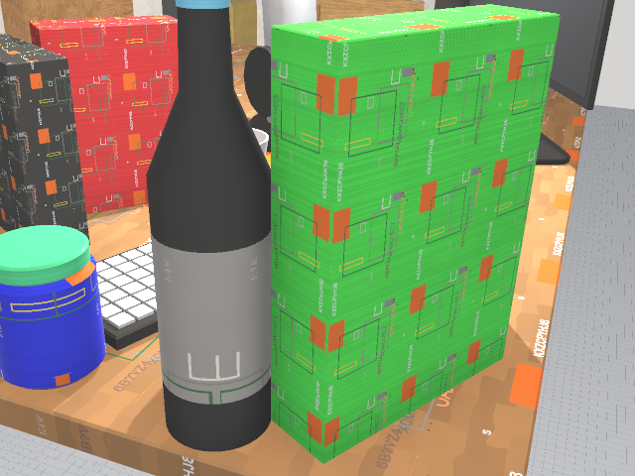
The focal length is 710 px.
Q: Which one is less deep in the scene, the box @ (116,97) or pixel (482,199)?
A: Pixel (482,199), it seems.
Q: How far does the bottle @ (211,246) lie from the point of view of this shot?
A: About 0.412 meters from the camera.
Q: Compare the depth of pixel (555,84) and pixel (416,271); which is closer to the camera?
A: Pixel (416,271) is in front.
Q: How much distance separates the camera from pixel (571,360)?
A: 2.029 meters or so.
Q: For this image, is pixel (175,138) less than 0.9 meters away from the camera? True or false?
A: True.
